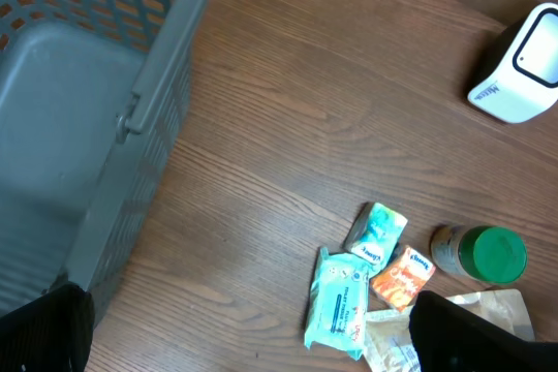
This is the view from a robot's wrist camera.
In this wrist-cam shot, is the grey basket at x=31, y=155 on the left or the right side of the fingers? left
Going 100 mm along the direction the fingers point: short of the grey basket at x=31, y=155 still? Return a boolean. True
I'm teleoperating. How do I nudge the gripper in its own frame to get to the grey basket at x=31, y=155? Left by 272 mm / down by 75 mm / forward by 317 mm
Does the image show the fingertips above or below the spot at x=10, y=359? Above
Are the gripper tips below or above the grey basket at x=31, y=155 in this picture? Below
